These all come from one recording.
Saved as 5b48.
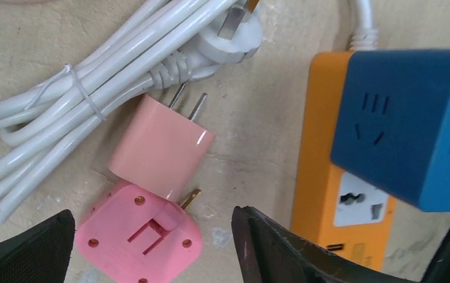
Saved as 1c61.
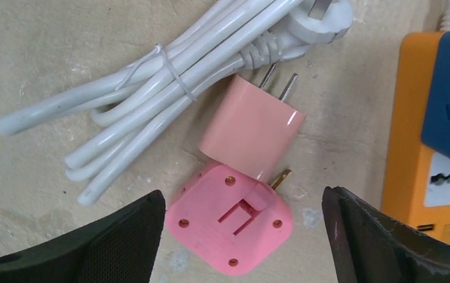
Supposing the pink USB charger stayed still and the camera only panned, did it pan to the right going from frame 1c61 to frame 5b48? Yes
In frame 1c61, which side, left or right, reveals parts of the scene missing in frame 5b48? Left
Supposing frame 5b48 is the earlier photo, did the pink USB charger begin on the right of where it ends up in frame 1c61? No
